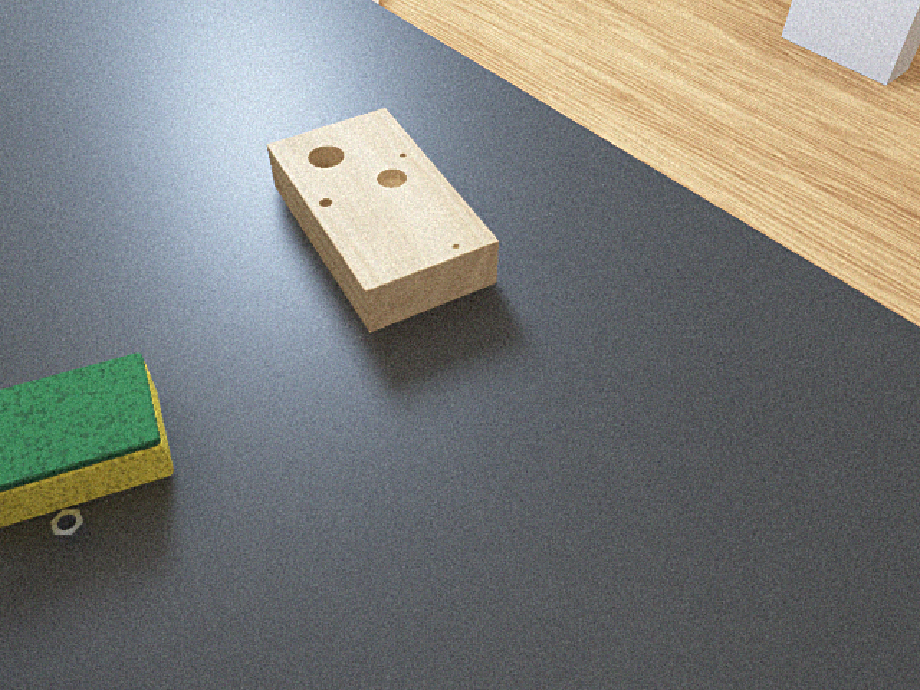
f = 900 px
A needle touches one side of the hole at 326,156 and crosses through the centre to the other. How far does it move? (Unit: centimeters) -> approximately 2.7 centimetres
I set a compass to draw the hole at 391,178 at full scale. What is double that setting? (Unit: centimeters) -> approximately 2.2 centimetres
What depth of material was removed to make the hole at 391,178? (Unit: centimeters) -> approximately 0.9 centimetres
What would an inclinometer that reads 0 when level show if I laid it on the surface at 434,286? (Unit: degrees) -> approximately 90 degrees
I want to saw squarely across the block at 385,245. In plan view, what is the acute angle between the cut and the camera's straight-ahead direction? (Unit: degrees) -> approximately 61 degrees
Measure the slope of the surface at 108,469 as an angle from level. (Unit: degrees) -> approximately 89 degrees
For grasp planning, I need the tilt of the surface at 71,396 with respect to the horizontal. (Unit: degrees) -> approximately 0 degrees
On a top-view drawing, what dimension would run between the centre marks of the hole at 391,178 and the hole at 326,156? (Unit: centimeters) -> approximately 5.6 centimetres
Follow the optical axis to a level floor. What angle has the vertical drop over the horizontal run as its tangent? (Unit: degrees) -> approximately 49 degrees
